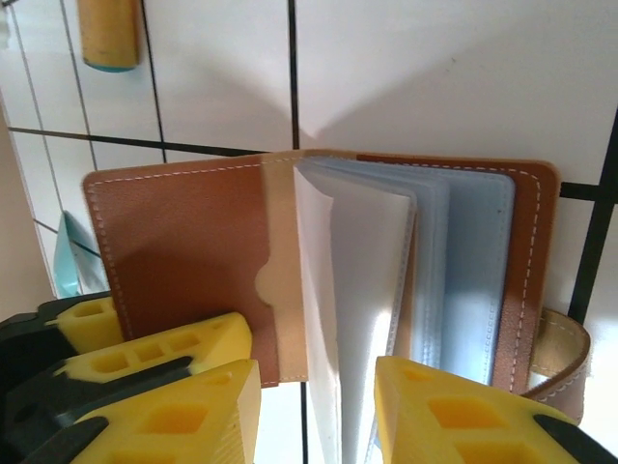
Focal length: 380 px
Which is closer to the camera if you compare the surface at (73, 293) and the surface at (234, 277)? the surface at (234, 277)
How far off is the surface at (452, 425) from whoever took this picture? Spell it out. seven centimetres
Estimate how far from the lens the surface at (504, 425) is. Spell it out. six centimetres
Is the surface at (602, 52) more in the foreground than the surface at (414, 16)? Write 1 for yes and 0 for no. 1
Give me the depth of the surface at (385, 109). Spell it out. twelve centimetres
What is the Euclidean distance between the surface at (73, 293) and the surface at (504, 425)? Spell it out. thirty-five centimetres
